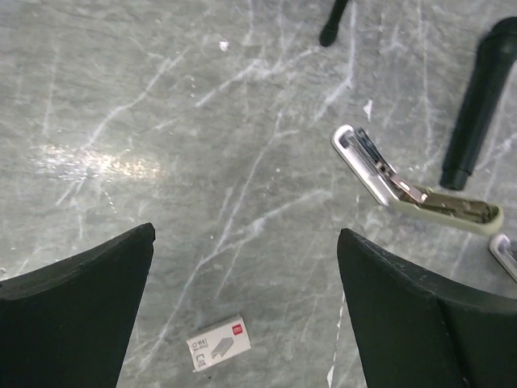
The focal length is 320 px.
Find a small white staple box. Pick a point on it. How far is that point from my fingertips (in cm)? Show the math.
Where the fingertips would meet: at (244, 233), depth: about 14.9 cm
Small white staple box: at (223, 341), depth: about 28.9 cm
Forward = object depth - fingertip depth = 28.9 - 14.9 = 14.0 cm
Right of the fingertips: about -2.5 cm
Down from the fingertips: about 11.6 cm
Total distance = sqrt(forward^2 + right^2 + down^2) = sqrt(14.0^2 + (-2.5)^2 + 11.6^2) = 18.4 cm
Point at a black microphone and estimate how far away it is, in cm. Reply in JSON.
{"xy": [496, 56], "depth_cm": 39.2}
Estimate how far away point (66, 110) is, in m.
0.268
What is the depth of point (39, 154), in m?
0.261
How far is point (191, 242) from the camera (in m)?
0.297
